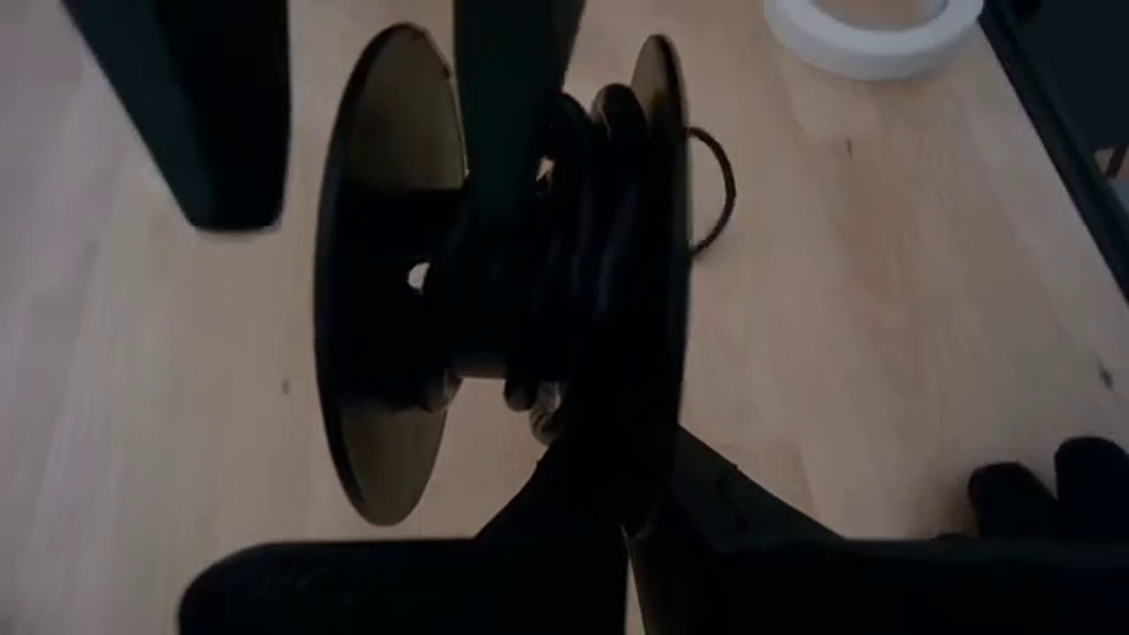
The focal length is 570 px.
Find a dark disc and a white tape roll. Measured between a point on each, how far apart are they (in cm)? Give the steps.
Dark disc: pixel (394, 161), depth ≈ 8.8 cm
White tape roll: pixel (859, 53), depth ≈ 30.5 cm
Gap across the image ≈ 22.0 cm
Depth gap = 30.5 - 8.8 = 21.7 cm
Total distance = √(gap across the image² + depth gap²) = √(22.0² + 21.7²) = 30.9 cm
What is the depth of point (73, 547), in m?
0.250
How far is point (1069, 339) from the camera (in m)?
0.257
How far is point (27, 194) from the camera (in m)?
0.330
